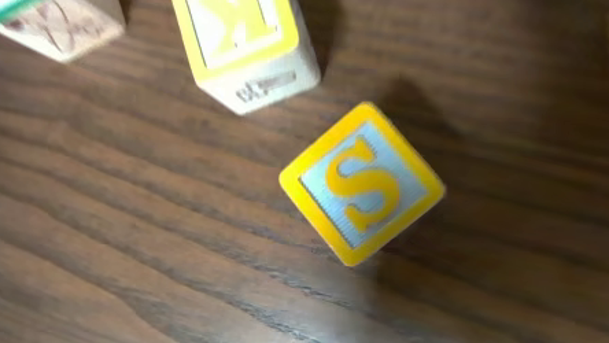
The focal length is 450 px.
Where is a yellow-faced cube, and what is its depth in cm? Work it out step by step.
Pixel: (361, 185)
Edges: (311, 224), (409, 144)
Size in the image = sqrt((409 - 311)^2 + (224 - 144)^2) = 127 px
Actual size: about 3.0 cm
Depth = focal length * actual size / size in the image = 450 * 3.0 / 127 = 10.6 cm
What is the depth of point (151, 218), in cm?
15.4
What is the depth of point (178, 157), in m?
0.152
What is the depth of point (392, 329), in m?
0.135
